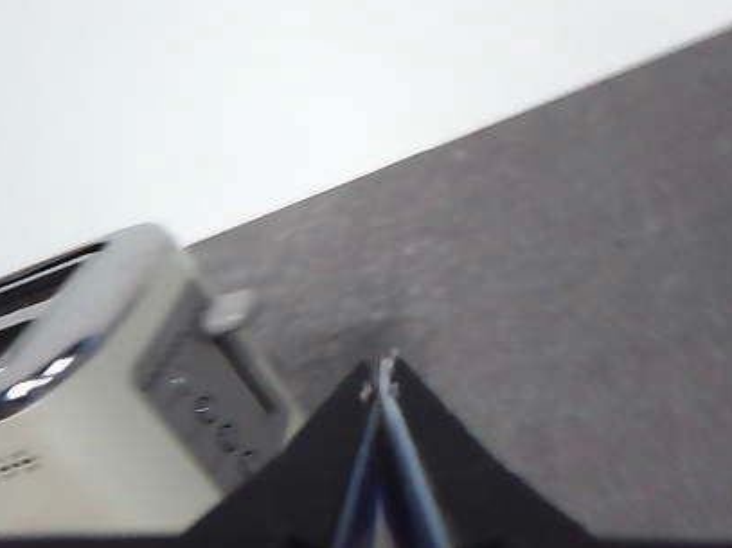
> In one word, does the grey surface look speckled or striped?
Speckled
> Which is nearer to the camera, would you say: the spot at (187, 234) or the spot at (355, 69)? Reply in plain English.
It's the spot at (355, 69).
> The toaster near (9, 424) and the spot at (47, 178): which of them is farther from the lens? Reply in plain English.
The spot at (47, 178) is the farther one.
> For the spot at (689, 193) and the spot at (624, 437), which is farther from the camera? Reply in plain English.
the spot at (689, 193)
> Tell me the distance between the camera and the spot at (328, 306). Give it in inches. Reply in plain English.
Roughly 26.7 inches from the viewpoint.
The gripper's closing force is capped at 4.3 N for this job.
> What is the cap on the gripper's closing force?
4.3 N
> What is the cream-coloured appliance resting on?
The toaster is on a grey surface.
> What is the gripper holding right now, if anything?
Nothing
